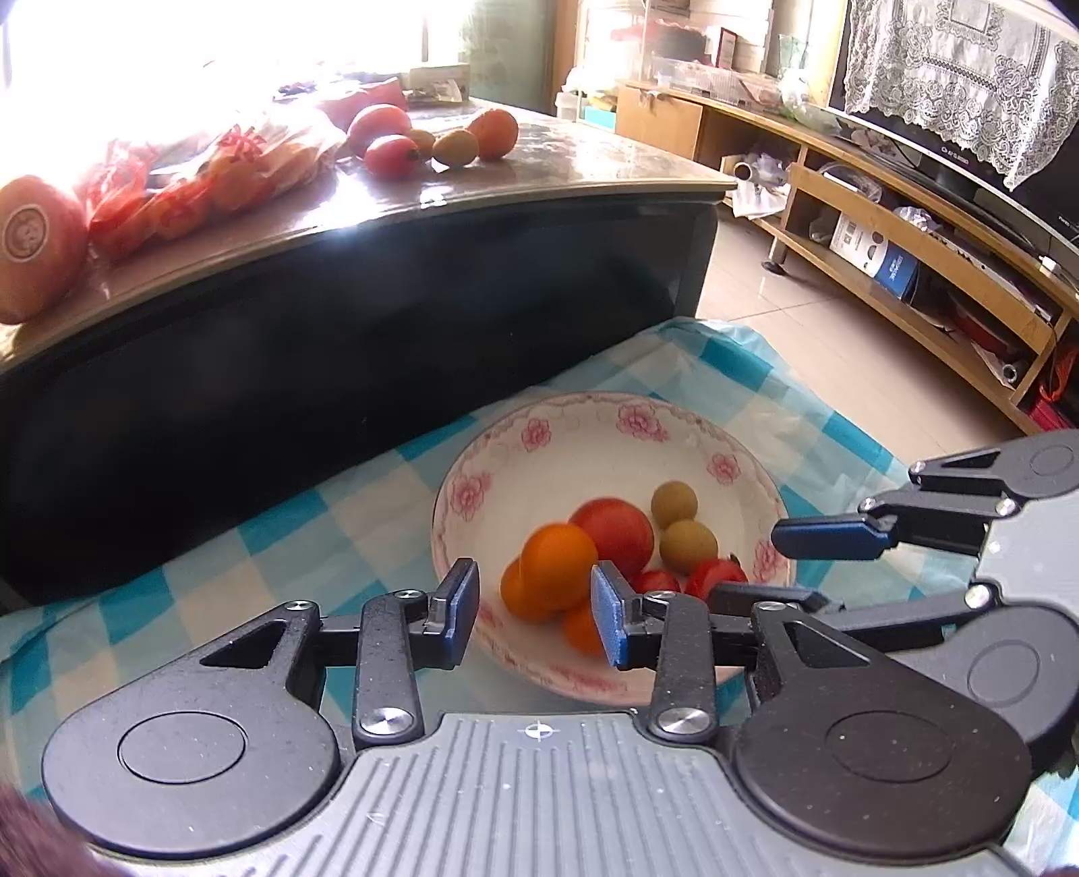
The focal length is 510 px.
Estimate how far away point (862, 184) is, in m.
0.801
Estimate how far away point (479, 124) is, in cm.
26.1
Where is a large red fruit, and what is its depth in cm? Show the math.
Pixel: (618, 533)
Edges: (587, 502), (648, 563)
Apparent size = sqrt((648 - 587)**2 + (563 - 502)**2) = 86 px
True size ~ 3.9 cm
Distance = focal length * true size / apparent size = 510 * 3.9 / 86 = 23.1 cm
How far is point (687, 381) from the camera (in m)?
0.344
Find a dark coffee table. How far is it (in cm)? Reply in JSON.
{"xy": [540, 183], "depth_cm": 24.1}
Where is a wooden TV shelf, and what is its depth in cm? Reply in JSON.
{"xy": [879, 218], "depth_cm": 76.6}
